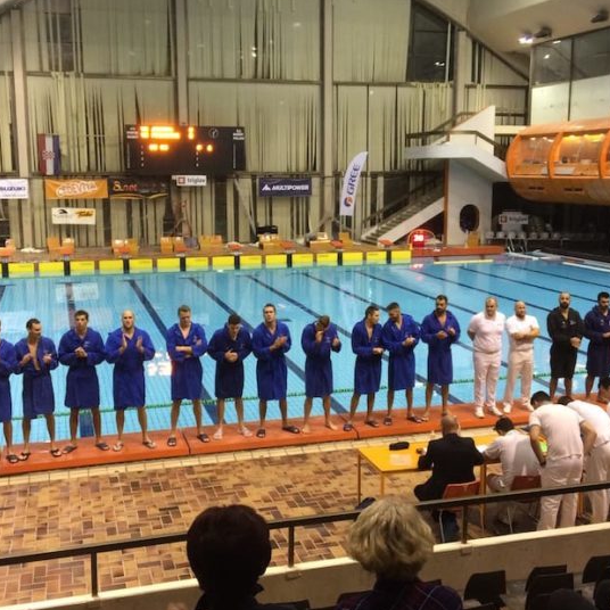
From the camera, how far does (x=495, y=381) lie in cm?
863

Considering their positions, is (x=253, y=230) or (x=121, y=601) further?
(x=253, y=230)

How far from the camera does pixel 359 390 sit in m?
8.15

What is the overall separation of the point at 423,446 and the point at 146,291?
39.0 ft

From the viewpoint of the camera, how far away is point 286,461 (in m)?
7.36

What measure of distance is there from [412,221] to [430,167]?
2.83 metres

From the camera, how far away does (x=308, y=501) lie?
6433mm

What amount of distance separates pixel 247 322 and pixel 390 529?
12.0 m

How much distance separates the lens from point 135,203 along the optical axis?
24264 mm

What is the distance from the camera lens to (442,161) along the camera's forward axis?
88.3ft

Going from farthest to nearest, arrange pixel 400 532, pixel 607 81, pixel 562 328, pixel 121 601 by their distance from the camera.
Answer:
pixel 607 81, pixel 562 328, pixel 121 601, pixel 400 532

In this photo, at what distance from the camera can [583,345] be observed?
11.8 metres

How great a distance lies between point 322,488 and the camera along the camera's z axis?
22.1 feet

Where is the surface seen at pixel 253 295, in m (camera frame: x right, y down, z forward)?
(-1.15, -0.22, 16.81)

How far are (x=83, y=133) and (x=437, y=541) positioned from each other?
20.9m

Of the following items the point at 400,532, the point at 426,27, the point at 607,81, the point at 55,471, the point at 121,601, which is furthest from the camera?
the point at 426,27

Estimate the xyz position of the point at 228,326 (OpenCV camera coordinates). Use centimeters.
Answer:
(-77, 21, 756)

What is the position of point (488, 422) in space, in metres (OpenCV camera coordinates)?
(2.05, 1.32, 8.50)

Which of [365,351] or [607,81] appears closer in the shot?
[365,351]

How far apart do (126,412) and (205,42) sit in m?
18.1

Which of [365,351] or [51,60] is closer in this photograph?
[365,351]

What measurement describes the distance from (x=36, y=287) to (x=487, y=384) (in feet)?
41.0

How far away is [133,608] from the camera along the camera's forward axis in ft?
12.5
